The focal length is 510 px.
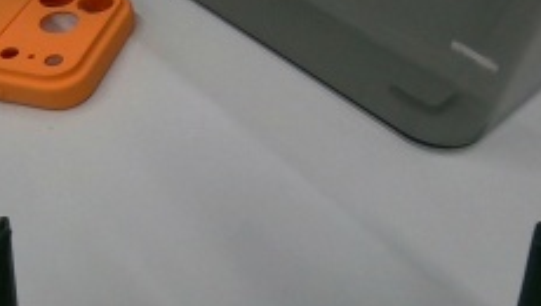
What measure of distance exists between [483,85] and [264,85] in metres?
0.08

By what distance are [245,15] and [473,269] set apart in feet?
0.51

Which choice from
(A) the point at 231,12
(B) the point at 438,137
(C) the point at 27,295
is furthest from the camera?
(A) the point at 231,12

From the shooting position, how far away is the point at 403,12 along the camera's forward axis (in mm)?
199

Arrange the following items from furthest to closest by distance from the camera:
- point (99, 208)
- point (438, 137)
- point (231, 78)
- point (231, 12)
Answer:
point (231, 12)
point (231, 78)
point (438, 137)
point (99, 208)

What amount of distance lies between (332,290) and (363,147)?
6.3 centimetres

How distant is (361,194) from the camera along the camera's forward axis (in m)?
0.18

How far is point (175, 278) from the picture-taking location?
0.15 meters

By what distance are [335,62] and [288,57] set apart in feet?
0.07

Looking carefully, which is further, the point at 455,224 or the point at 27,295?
the point at 455,224

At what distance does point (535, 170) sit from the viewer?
0.20m

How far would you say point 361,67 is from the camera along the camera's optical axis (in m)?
0.23

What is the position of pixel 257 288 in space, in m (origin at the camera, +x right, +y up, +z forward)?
(-0.004, -0.041, 0.154)

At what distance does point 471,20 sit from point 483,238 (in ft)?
0.24

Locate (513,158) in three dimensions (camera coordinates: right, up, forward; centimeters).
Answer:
(8.9, -0.3, 19.9)

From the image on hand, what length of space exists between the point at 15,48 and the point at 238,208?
0.12 m

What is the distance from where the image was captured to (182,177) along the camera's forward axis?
0.18 m

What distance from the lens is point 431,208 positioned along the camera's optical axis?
18.0 cm

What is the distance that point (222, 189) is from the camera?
7.09 inches

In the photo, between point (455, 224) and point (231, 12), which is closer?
point (455, 224)

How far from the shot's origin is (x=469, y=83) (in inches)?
7.95

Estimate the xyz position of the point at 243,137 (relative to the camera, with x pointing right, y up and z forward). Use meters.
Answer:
(-0.011, 0.006, 0.198)

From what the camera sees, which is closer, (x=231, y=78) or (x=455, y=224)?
(x=455, y=224)
